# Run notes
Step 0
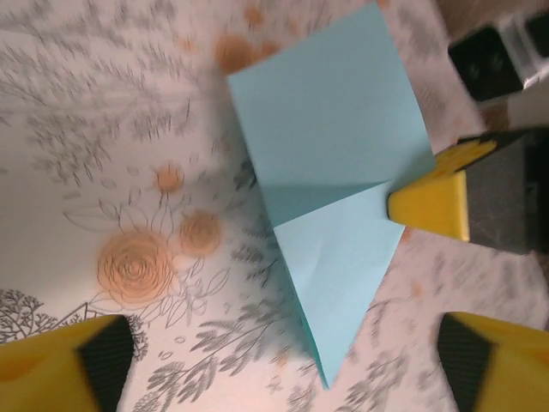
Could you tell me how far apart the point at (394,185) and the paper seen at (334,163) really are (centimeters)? Approximately 3.4 cm.
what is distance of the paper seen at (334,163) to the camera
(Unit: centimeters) Approximately 18.1 cm.
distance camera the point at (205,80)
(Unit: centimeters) Approximately 23.8 cm.
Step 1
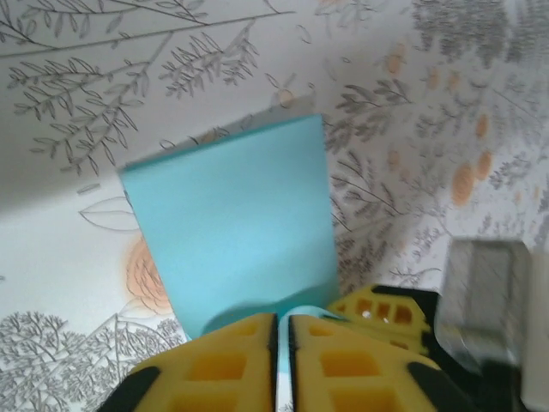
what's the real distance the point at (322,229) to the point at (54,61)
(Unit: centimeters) Approximately 15.0 cm.
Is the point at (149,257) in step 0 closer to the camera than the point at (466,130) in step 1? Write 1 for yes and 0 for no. 1
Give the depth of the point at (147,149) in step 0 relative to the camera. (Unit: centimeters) Approximately 19.9 cm.
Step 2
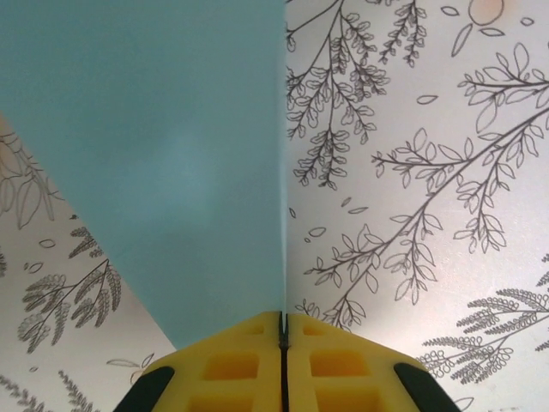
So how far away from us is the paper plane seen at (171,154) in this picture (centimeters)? Approximately 10.1 cm.
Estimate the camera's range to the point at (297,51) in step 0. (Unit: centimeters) Approximately 19.0 cm.
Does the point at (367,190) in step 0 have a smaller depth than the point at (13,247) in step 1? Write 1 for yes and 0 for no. 0
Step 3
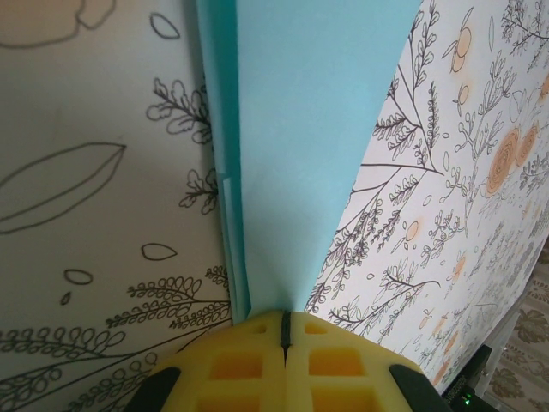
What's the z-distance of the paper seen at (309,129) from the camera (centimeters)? Approximately 6.9 cm.
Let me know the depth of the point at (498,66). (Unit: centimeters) Approximately 13.6 cm.
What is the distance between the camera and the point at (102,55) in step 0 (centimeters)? Approximately 19.6 cm.
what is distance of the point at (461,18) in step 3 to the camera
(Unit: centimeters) Approximately 10.3 cm.
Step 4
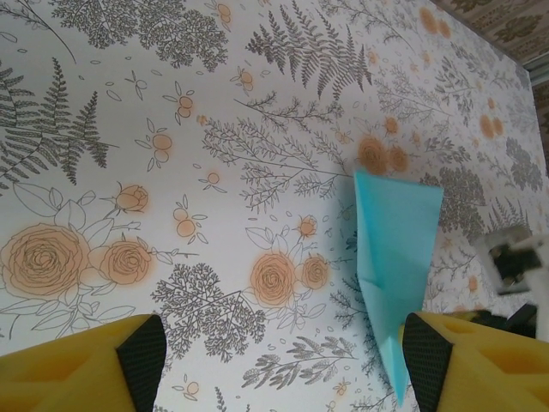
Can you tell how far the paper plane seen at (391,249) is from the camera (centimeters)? Approximately 29.7 cm.
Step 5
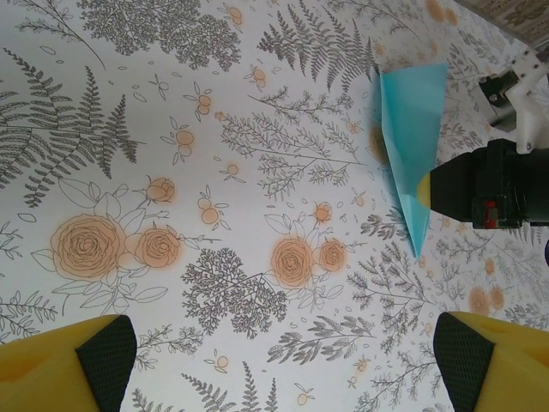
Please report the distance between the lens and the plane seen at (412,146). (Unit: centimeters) Approximately 34.8 cm.
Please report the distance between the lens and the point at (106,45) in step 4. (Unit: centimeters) Approximately 22.0 cm.
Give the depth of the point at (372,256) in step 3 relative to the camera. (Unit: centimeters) Approximately 12.0 cm.
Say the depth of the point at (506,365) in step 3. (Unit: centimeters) Approximately 61.5 cm.
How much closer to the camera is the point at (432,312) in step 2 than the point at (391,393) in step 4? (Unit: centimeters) 19.7 cm.
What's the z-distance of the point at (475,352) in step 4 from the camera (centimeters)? Approximately 6.6 cm.
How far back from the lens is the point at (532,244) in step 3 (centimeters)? Approximately 39.0 cm.
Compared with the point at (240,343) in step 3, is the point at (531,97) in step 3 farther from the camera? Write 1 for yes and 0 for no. 1
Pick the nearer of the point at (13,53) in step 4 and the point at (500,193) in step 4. The point at (13,53) in step 4.
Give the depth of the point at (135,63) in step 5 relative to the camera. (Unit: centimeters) Approximately 24.2 cm.
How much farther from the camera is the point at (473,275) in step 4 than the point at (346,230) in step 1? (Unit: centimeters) 19.9 cm.
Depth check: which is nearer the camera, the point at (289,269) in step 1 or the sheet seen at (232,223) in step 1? The sheet seen at (232,223) in step 1.
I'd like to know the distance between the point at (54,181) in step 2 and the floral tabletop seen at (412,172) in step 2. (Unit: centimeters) Approximately 11.4 cm.
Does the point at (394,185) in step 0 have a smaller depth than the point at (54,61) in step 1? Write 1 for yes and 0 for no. 0
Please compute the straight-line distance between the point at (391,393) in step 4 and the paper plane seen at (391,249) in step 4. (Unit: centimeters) Approximately 13.3 cm.
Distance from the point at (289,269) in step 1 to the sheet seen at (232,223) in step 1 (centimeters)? Approximately 4.9 cm.
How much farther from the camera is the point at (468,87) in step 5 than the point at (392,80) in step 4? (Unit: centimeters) 8.7 cm.
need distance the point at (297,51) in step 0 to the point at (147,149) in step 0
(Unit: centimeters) Approximately 10.5 cm.
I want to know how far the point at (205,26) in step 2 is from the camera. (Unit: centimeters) Approximately 9.5 cm.
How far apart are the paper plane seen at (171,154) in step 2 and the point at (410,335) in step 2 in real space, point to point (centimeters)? Approximately 9.5 cm.
